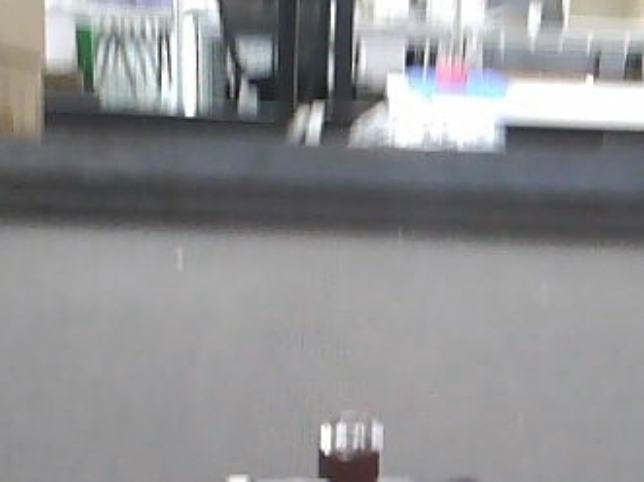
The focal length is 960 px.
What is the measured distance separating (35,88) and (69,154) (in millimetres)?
300

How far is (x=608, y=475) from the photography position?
0.48 meters

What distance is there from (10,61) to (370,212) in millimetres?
433

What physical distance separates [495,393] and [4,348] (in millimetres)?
312

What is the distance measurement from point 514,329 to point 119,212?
40.0 cm

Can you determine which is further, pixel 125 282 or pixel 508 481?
pixel 125 282

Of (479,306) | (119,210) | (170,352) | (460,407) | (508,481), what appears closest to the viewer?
(508,481)

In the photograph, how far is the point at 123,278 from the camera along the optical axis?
0.76 metres

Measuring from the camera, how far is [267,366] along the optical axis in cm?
59.7

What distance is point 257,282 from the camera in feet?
2.47

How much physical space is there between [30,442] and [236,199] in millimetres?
418

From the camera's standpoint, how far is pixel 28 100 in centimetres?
111.5

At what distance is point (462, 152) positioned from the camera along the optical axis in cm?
94.2

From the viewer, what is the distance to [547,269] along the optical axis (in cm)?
80.3

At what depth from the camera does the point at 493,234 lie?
2.960 ft

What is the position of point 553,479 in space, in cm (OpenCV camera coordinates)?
(11.6, 11.9, 47.2)

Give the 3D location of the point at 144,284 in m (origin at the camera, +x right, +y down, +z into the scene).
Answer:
(-0.136, 0.034, 0.747)

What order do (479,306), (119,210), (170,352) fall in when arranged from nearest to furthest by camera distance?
(170,352), (479,306), (119,210)

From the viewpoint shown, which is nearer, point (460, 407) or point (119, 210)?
point (460, 407)

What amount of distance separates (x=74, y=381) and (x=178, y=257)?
24.9cm

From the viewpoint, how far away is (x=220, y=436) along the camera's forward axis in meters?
0.51

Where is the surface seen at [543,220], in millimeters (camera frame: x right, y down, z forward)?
(218, -20, 938)
